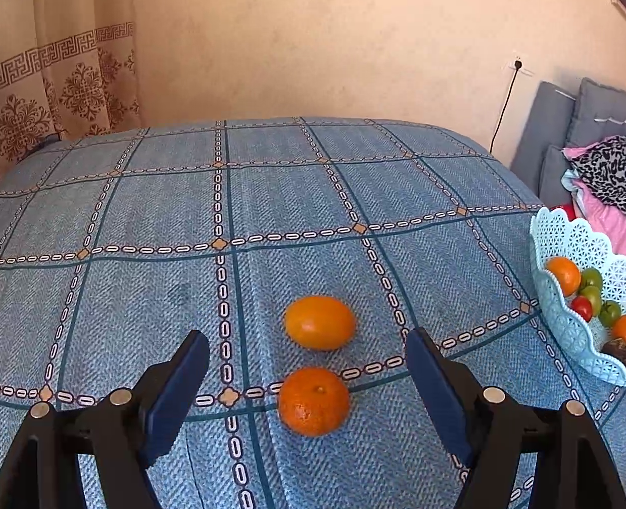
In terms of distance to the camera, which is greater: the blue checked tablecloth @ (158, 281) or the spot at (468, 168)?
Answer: the spot at (468, 168)
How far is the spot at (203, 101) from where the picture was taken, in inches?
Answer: 36.7 in
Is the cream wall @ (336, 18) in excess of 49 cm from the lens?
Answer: yes
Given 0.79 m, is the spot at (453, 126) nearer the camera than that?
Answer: no
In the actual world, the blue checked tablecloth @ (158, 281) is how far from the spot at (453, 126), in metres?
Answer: 1.319 m
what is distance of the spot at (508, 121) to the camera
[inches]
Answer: 46.0 in
